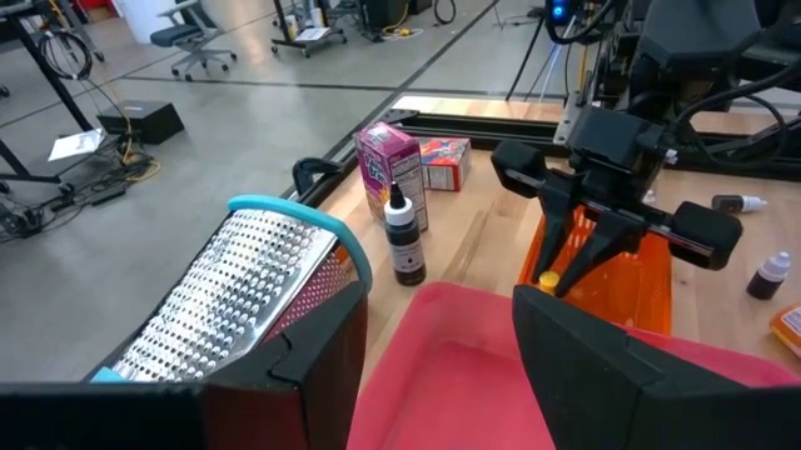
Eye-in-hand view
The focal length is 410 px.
In normalised coordinates running from -1 at the right edge to +1 at the left edge, is the yellow cap at column 548, row 279's horizontal coordinate positive or negative?
Answer: Negative.
If this photo were printed and then turned round through a half circle, which side would the yellow cap at column 548, row 279 be on, left or right?
Answer: Left.
